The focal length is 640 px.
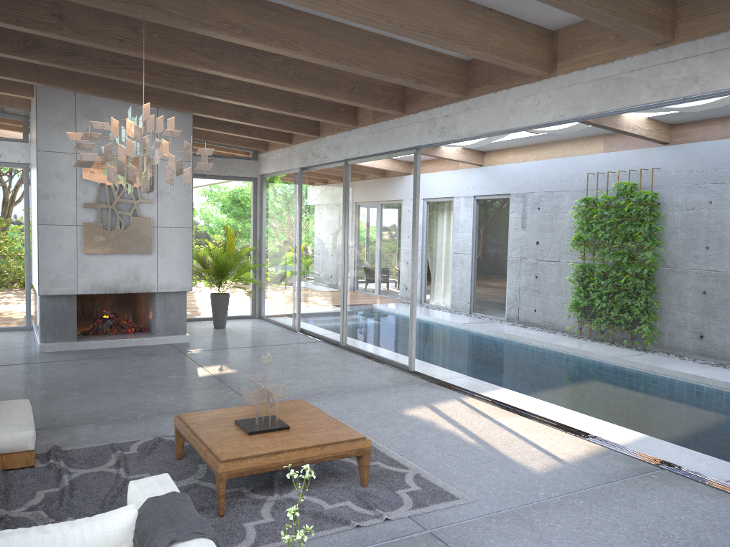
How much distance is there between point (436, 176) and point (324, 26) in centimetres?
879

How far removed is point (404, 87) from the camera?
7598 millimetres

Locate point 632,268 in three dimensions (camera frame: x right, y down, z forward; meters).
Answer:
(4.05, -0.08, 9.65)

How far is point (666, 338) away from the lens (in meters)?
9.40

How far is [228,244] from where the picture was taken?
36.7 ft

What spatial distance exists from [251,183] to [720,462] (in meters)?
9.20

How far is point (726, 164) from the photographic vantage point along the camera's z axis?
8590mm

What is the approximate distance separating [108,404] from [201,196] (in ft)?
20.0

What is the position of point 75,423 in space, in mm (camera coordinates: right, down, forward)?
(-2517, 1306, 5539)

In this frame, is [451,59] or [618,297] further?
[618,297]

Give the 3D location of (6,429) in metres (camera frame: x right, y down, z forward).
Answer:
(-2.50, 1.09, 4.44)

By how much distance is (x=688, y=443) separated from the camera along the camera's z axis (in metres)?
5.56

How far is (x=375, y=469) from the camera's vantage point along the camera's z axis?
4610 millimetres

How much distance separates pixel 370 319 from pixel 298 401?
3.68 m

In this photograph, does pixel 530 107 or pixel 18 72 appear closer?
pixel 530 107

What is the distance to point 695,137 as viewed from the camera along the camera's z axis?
906 centimetres

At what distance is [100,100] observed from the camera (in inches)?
342

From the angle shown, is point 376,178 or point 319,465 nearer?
point 319,465

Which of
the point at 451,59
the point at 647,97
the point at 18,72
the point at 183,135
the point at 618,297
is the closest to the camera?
the point at 647,97

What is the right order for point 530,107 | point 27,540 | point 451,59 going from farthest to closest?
point 451,59 → point 530,107 → point 27,540

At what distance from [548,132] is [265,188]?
512 cm

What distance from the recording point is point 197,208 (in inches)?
456

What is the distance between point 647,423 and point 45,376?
21.2 ft
